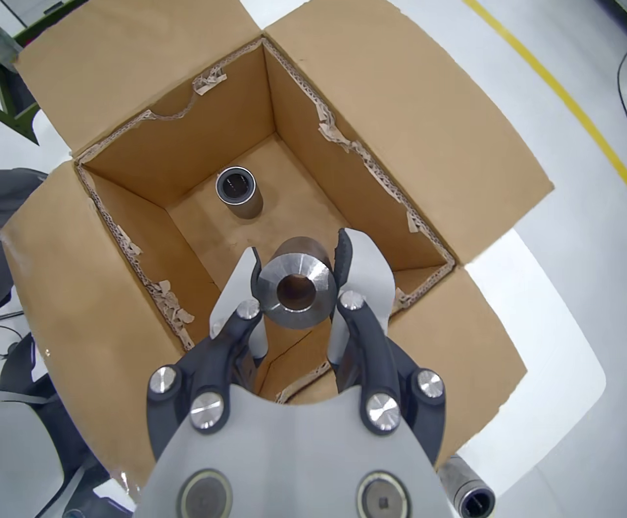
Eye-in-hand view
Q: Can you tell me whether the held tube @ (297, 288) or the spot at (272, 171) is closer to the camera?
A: Should be the held tube @ (297, 288).
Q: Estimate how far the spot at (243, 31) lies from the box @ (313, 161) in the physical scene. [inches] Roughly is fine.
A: roughly 6 inches
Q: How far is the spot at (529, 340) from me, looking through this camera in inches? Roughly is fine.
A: I'd estimate 13 inches.
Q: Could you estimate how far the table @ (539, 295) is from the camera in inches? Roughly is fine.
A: Somewhere near 14 inches.
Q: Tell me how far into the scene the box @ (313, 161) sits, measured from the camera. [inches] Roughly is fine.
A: It's roughly 13 inches from the lens.
